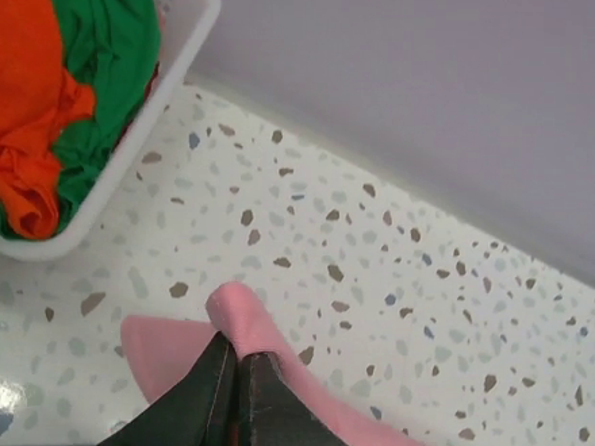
Could you tell me how far apart point (263, 12) and point (35, 250) really are? In millimeters, please. Return JSON.
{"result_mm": 342}
Out of point (311, 141) and point (64, 384), which one is the farther away? Return JSON.
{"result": "point (311, 141)"}
Can you measure point (64, 384) to point (267, 176)? In millimeters, please. Return JSON.
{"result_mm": 302}
What's the camera's distance to point (267, 176)? In millimeters, please. Return JSON.
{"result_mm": 595}
Determine whether point (532, 139) or point (35, 250) is closer to the camera. Return JSON.
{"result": "point (35, 250)"}
Please report the distance between the lens and point (263, 12). In millimeters, please. Return JSON.
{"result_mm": 556}
Point (211, 123) is less than 1100 millimeters from camera, true? Return JSON.
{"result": true}
